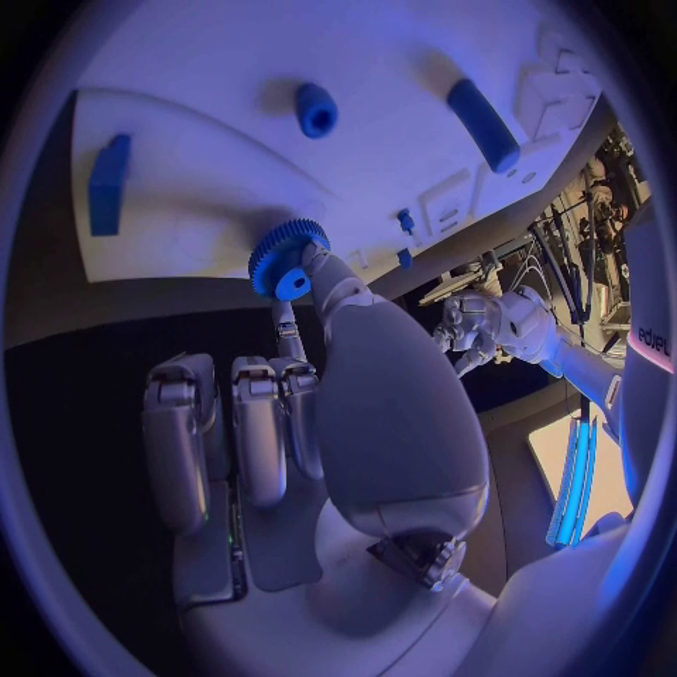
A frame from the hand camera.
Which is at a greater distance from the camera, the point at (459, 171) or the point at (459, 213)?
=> The point at (459, 213).
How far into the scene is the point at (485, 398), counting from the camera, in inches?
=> 82.2 inches.
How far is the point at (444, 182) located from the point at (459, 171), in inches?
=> 0.6 inches.
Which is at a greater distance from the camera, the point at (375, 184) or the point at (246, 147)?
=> The point at (375, 184).
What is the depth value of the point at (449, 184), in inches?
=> 5.3 inches.
